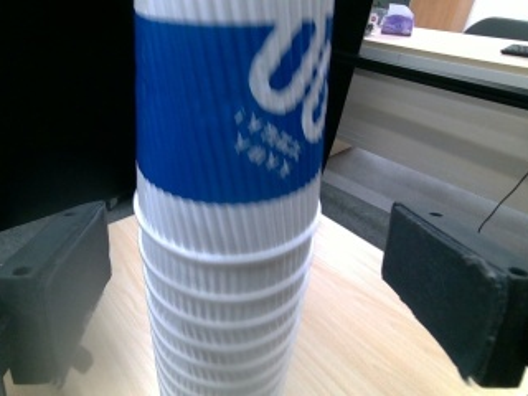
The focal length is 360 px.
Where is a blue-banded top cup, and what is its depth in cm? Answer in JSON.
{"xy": [228, 106], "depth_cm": 9.7}
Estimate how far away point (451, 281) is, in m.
0.07
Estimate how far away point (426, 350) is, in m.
0.41
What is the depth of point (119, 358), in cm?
40.5
